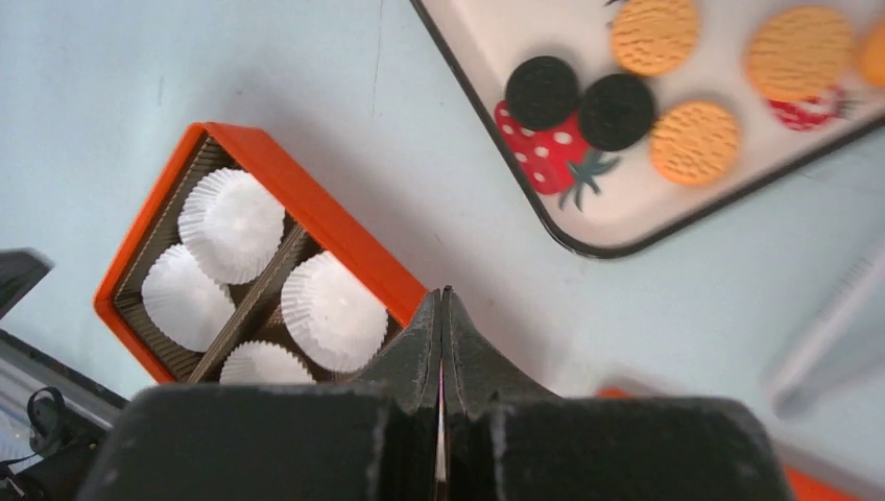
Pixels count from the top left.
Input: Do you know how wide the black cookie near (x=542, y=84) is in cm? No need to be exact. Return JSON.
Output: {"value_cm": 4}
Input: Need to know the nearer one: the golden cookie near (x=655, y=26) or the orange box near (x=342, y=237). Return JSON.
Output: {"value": "golden cookie"}
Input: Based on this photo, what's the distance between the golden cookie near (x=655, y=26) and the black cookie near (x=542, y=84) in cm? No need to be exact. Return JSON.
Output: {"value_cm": 7}
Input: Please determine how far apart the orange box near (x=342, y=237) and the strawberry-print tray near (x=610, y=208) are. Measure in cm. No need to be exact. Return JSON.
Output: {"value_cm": 18}
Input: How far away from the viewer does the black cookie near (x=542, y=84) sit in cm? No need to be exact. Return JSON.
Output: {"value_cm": 28}
